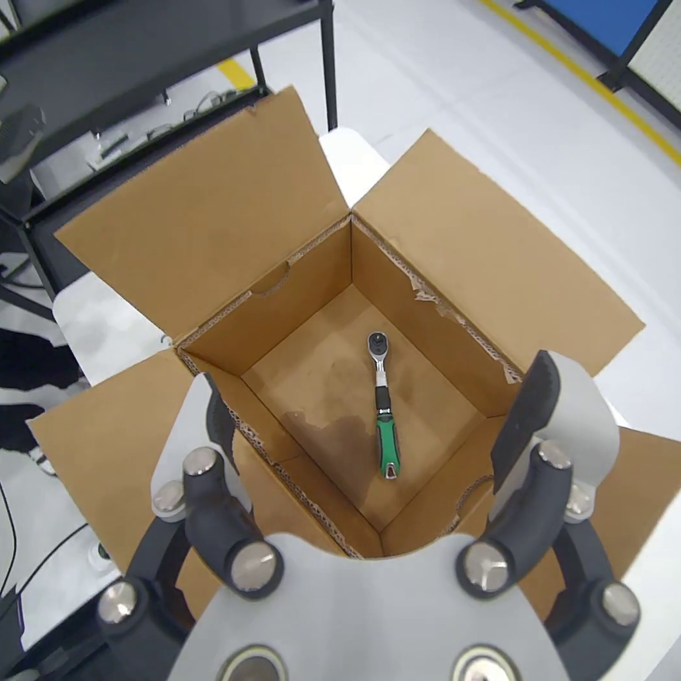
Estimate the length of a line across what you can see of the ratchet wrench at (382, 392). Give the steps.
True span: about 19.3 cm
Edge pixels: (377, 331), (391, 479)
Apparent span = sqrt((391 - 377)^2 + (479 - 331)^2) = 149 px
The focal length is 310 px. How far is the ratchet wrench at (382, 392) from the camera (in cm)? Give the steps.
Distance from the camera = focal length * true span / apparent span = 310 * 19.3 / 149 = 40.2 cm
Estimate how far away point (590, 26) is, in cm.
143.9
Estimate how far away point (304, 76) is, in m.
1.328
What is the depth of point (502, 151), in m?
1.355
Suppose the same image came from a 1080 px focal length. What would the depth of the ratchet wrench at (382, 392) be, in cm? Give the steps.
Distance from the camera = focal length * true span / apparent span = 1080 * 19.3 / 149 = 139.9 cm
